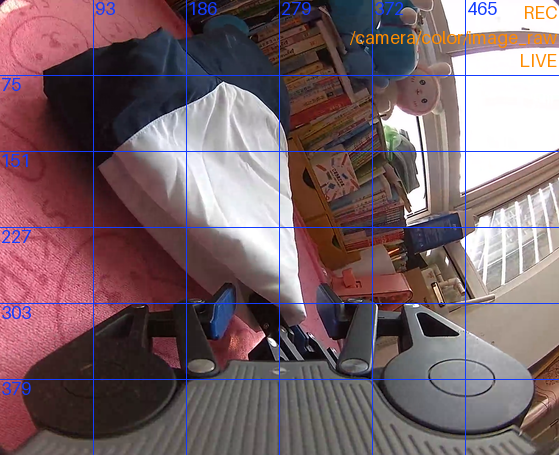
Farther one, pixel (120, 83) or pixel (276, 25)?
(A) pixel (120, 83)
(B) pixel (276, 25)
B

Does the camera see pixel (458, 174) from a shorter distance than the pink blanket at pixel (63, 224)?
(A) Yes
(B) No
B

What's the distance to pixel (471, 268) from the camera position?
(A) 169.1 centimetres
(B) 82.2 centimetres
B

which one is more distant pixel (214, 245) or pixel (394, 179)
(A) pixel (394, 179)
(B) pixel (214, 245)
A

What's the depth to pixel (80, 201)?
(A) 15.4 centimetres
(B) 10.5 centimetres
B

